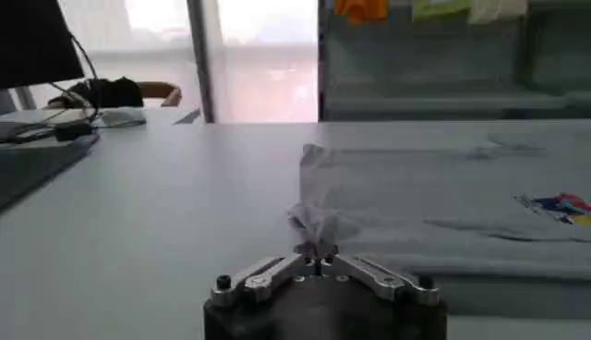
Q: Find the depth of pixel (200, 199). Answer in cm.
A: Close to 39.0 cm.
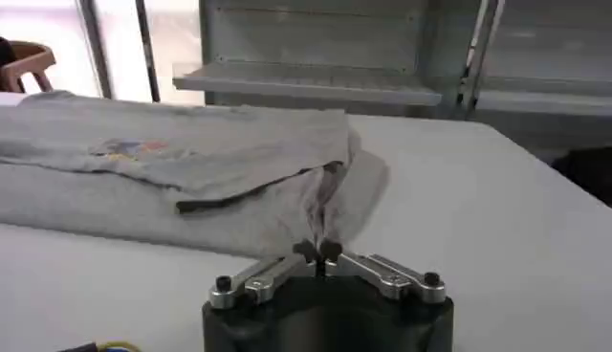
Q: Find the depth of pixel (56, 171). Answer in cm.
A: Close to 32.3 cm.
